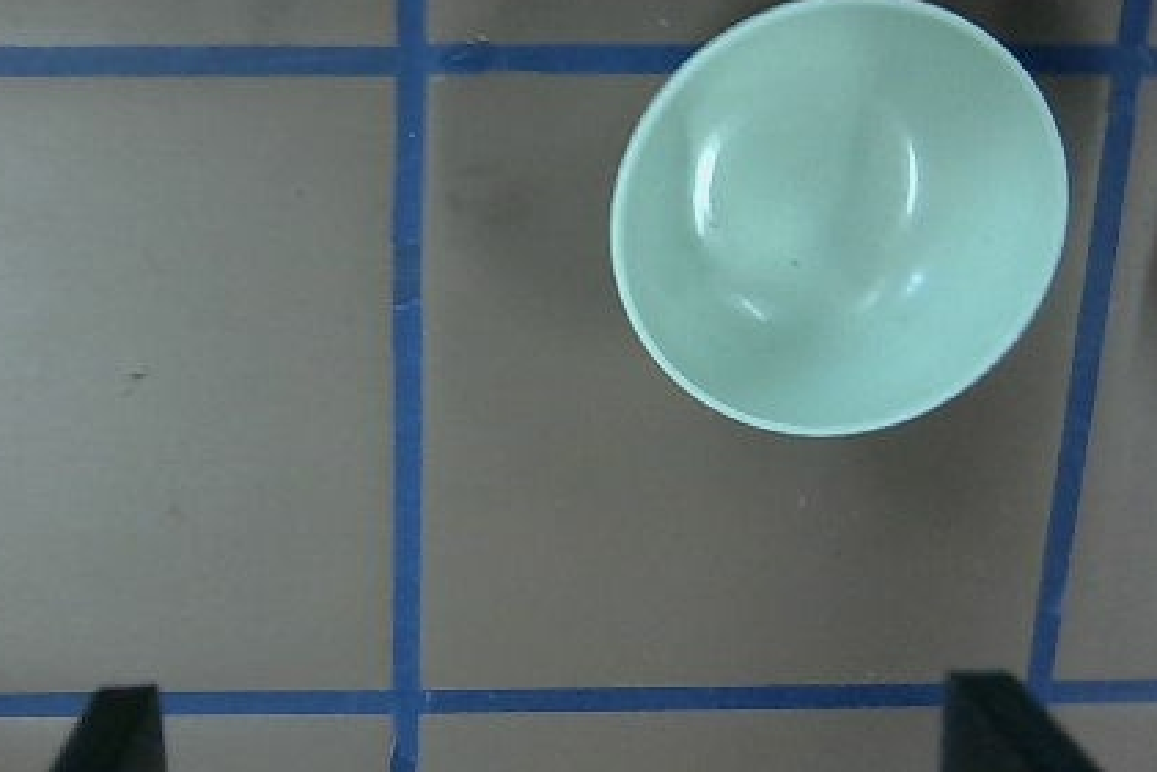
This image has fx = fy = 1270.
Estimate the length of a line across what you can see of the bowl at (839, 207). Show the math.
True size ≈ 13.5 cm
Edges: (675, 377), (1004, 49)
Size in pixels = √((1004 − 675)² + (377 − 49)²) = 465 px
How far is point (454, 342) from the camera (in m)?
0.440
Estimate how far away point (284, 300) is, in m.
0.435
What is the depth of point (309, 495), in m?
0.453
